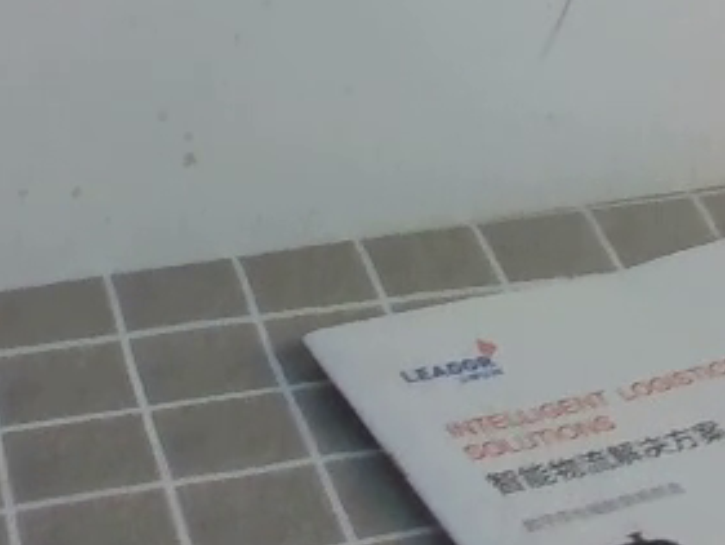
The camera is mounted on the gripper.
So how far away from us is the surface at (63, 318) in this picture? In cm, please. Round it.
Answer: 59 cm.
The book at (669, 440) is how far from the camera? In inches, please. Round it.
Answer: 21 in.
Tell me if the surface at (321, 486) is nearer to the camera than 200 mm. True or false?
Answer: False.
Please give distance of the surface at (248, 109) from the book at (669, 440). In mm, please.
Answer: 203 mm.
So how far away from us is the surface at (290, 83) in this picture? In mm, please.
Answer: 596 mm.
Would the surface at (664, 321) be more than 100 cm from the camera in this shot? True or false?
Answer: False.
